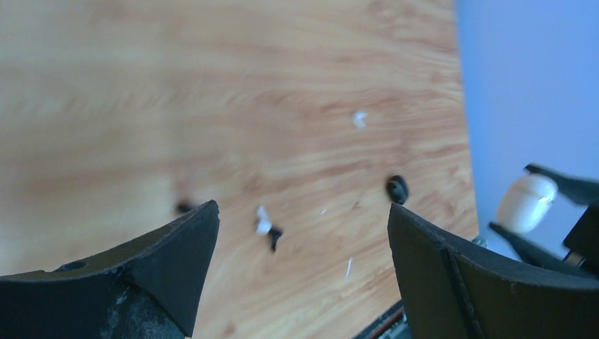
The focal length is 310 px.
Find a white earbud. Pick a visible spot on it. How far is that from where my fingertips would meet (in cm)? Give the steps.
Where the fingertips would meet: pixel (302, 208), depth ≈ 14.9 cm
White earbud: pixel (527, 200), depth ≈ 20.7 cm
Forward = object depth − fingertip depth = 20.7 − 14.9 = 5.8 cm
Right of the fingertips ≈ 15.4 cm
Down from the fingertips ≈ 0.2 cm
Straight-line distance = √(forward² + right² + down²) = √(5.8² + 15.4² + 0.2²) = 16.5 cm
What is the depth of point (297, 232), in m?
0.419
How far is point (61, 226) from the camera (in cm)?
25.3
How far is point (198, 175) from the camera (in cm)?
33.2
